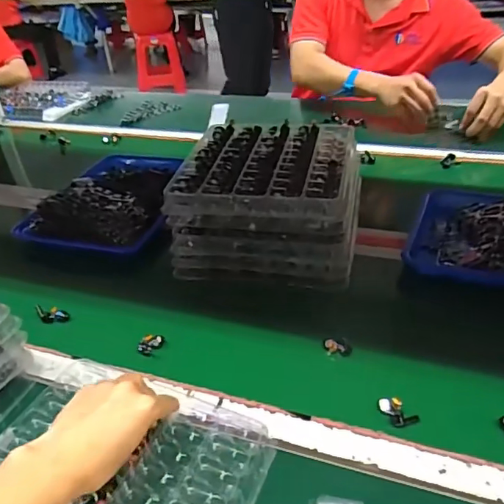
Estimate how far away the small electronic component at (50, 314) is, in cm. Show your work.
Opposite edges: (36, 313), (70, 318)
Real size ≈ 4.7 cm
Size in the image = sqrt((70 - 36)^2 + (318 - 313)^2) = 34 px
Focal length ≈ 490 px
Distance from the camera = focal length * real size / size in the image = 490 * 4.7 / 34 = 67.7 cm
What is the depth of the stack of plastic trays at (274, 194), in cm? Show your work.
Opposite edges: (161, 207), (359, 207)
Real size ≈ 31.2 cm
Size in the image = 359 - 161 = 198 px
Distance from the camera = focal length * real size / size in the image = 490 * 31.2 / 198 = 77.2 cm
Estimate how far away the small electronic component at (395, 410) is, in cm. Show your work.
Opposite edges: (380, 398), (411, 425)
Real size ≈ 4.2 cm
Size in the image = sqrt((411 - 380)^2 + (425 - 398)^2) = 41 px
Distance from the camera = focal length * real size / size in the image = 490 * 4.2 / 41 = 50.2 cm
